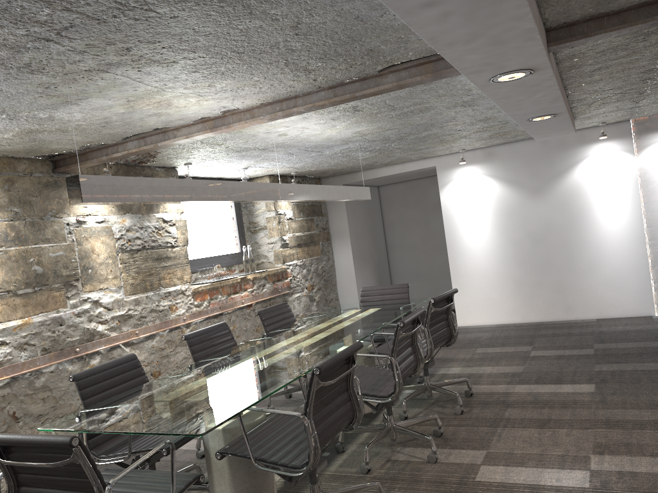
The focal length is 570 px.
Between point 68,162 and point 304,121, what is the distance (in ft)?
5.44

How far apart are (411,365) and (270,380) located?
3.60 feet

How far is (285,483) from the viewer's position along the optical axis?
2.50m

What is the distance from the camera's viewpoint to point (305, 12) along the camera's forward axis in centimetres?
199

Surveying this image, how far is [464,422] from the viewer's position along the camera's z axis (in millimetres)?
3811

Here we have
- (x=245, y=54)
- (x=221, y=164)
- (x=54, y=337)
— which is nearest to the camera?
(x=245, y=54)

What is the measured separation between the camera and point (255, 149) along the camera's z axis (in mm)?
4702

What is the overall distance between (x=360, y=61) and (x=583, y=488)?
2284 millimetres

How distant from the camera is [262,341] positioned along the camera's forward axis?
3.90 metres

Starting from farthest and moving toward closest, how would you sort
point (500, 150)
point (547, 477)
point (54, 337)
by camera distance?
point (500, 150), point (54, 337), point (547, 477)

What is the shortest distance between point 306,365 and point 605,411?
6.73 ft

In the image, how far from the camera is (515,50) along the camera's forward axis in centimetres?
234

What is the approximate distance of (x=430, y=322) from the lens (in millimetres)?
4060

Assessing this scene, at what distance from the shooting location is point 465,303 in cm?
709

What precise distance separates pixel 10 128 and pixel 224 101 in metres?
1.12

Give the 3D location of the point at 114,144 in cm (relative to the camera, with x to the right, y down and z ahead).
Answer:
(-140, -67, 371)

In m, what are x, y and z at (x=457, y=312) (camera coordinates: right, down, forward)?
(1.61, 0.83, 7.14)

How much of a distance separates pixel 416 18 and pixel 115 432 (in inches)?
75.0

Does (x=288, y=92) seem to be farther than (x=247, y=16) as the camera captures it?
Yes

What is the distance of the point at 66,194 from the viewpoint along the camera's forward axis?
4014 millimetres

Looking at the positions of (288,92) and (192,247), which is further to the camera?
(192,247)

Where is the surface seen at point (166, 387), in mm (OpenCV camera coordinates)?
(-829, 721, 2913)

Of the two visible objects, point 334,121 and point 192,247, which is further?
point 192,247
